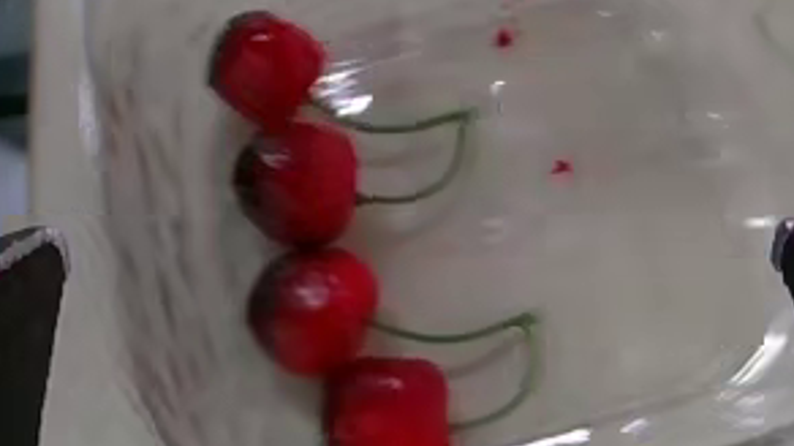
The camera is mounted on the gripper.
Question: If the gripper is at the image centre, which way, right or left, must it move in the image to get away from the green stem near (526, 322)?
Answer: left

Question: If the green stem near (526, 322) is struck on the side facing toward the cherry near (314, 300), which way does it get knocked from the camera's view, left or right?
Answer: right

